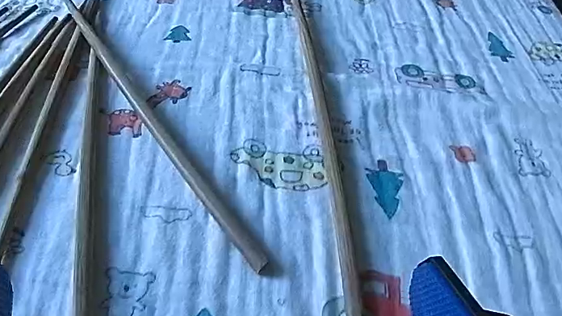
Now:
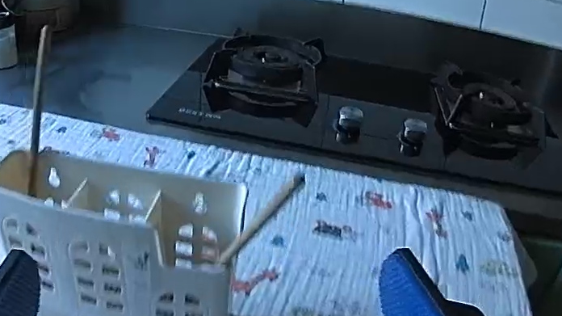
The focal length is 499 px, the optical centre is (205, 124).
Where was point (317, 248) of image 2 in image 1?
out of view
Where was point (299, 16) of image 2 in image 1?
out of view
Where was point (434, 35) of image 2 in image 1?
out of view
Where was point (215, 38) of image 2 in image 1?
out of view
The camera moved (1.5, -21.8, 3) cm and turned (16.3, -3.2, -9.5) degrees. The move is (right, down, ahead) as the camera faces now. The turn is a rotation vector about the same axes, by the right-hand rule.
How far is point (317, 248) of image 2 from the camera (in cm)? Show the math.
In image 1: out of view, so can't triangulate
Depth ≈ 51.5 cm
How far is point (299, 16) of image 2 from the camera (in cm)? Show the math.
In image 1: out of view, so can't triangulate
Depth ≈ 111.4 cm
